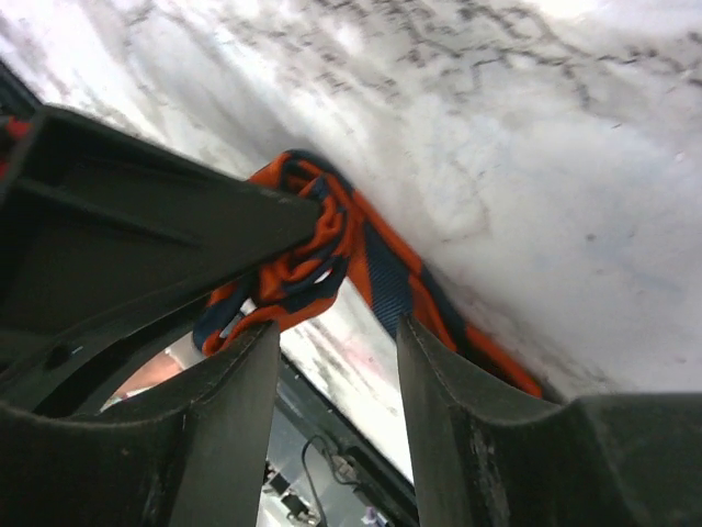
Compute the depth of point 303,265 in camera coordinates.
13.7 cm
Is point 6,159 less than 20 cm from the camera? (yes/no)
yes
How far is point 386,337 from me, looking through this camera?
19.5 cm
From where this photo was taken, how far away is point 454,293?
14.4 cm
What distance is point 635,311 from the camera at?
10.2 cm
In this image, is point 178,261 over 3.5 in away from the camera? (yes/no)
yes
